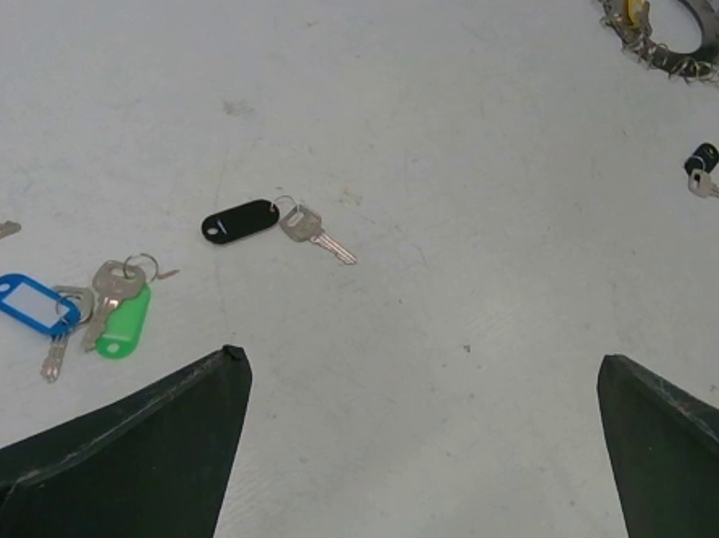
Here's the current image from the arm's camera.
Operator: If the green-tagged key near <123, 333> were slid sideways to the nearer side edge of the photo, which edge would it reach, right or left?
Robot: left
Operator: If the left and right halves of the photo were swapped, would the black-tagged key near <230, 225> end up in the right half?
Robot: yes
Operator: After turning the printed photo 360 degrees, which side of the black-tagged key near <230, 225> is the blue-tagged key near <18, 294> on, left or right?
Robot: left
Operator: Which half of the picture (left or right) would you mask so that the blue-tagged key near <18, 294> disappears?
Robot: left
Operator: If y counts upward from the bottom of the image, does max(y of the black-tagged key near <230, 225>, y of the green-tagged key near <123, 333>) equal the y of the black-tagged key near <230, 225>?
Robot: yes
